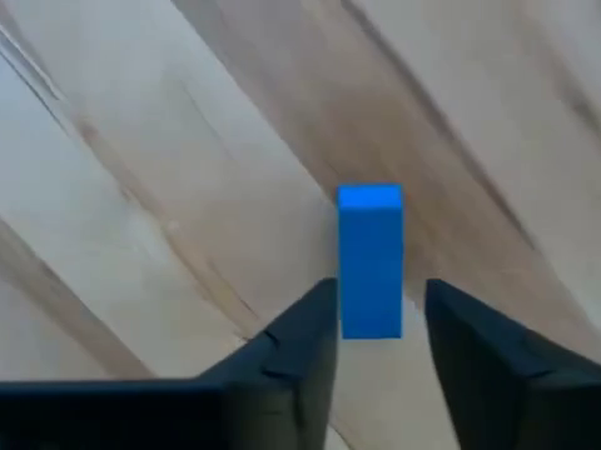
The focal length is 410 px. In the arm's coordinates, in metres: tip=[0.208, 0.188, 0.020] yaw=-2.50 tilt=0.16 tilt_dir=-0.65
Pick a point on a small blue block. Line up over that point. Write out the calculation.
Small blue block: pixel (368, 255)
Where the gripper would land: (388, 294)
Error right in the image ≈ -0.005 m
Error up in the image ≈ 0.011 m
Image right, in the arm's axes = (cos(yaw), sin(yaw)) = (cos(-2.50), sin(-2.50)) = (-0.801, -0.598)
Image up, in the arm's axes = (-sin(yaw), cos(yaw)) = (0.598, -0.801)
Move = error right * image right + error up * image up = -0.005 * (-0.801, -0.598) + 0.011 * (0.598, -0.801) = (0.011, -0.006) m
Target = tip + move = (0.208, 0.188) + (0.011, -0.006) = (0.219, 0.182) m
Length of the move = sqrt(0.011^2 + (-0.006)^2) = 0.013 m
Lined up before the move (within 0.02 m)? 0.013 < 0.02, so yes
